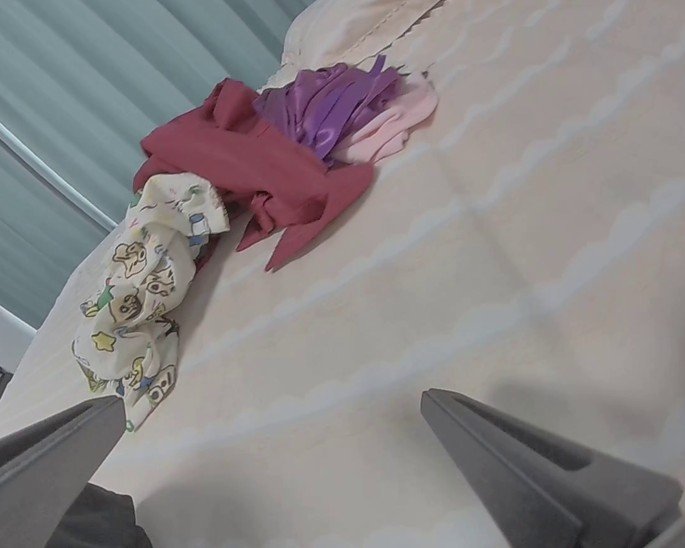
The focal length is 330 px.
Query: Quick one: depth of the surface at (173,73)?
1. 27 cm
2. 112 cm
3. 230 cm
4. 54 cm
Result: 2. 112 cm
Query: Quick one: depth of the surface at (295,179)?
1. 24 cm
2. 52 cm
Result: 1. 24 cm
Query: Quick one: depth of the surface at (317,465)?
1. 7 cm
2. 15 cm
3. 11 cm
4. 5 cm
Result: 2. 15 cm
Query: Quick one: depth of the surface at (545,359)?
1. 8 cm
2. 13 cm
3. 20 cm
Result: 2. 13 cm
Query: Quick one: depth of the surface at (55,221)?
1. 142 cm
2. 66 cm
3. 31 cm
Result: 1. 142 cm
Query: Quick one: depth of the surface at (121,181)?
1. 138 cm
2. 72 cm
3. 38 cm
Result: 1. 138 cm
